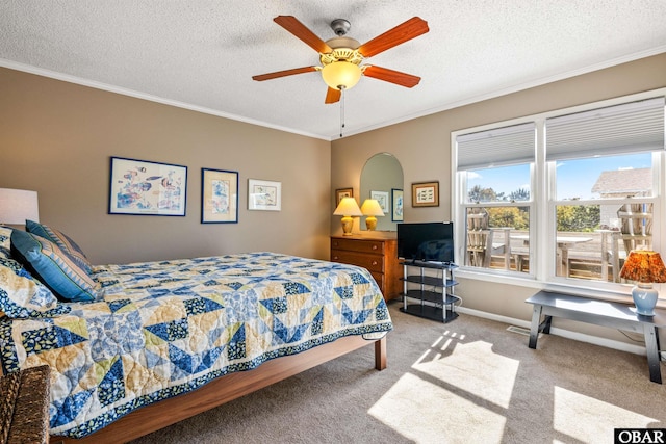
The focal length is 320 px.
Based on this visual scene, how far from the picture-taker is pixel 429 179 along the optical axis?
161 inches

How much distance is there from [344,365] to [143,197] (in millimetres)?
2826

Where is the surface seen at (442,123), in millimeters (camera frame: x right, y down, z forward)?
(1349, -1215, 3951)

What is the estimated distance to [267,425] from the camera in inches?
69.9

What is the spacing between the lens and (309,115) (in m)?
4.27

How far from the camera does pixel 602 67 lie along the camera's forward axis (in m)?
2.81

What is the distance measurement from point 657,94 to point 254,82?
11.5 ft

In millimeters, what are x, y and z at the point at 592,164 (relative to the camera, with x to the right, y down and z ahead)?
(2398, -529, 2969)

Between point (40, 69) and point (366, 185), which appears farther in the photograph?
point (366, 185)

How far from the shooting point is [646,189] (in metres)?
2.71

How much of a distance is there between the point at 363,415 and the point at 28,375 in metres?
1.59

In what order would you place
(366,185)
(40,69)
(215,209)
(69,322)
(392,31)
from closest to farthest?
(69,322), (392,31), (40,69), (215,209), (366,185)

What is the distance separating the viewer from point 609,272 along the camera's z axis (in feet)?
9.54

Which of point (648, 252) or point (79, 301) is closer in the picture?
point (79, 301)

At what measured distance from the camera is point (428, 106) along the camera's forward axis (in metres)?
3.93

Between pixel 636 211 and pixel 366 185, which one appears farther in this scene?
pixel 366 185

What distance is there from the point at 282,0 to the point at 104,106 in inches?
96.2

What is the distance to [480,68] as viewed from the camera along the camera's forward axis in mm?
2910

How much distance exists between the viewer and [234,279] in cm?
209

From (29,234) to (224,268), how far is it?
121cm

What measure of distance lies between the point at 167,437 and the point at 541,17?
343 cm

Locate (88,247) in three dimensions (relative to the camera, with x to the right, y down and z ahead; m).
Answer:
(-2.49, 0.27, 3.28)

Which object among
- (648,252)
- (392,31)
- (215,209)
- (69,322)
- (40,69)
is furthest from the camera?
(215,209)
